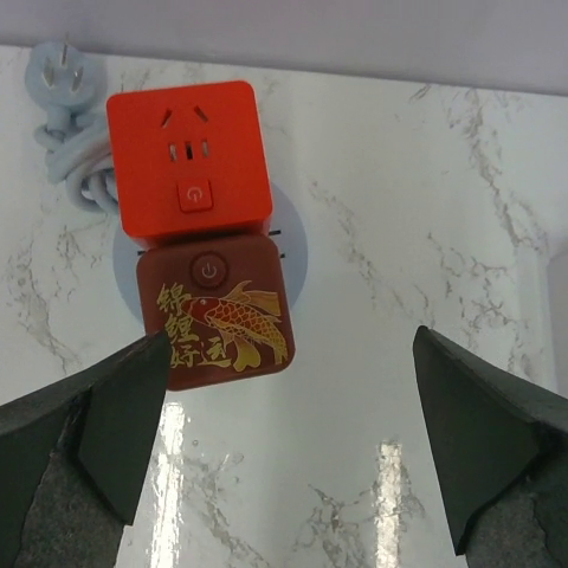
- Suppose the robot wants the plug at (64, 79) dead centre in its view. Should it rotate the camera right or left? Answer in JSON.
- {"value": "left"}
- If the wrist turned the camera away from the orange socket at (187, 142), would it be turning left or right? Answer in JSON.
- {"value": "right"}
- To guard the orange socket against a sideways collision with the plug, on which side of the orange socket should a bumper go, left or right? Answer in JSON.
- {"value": "left"}
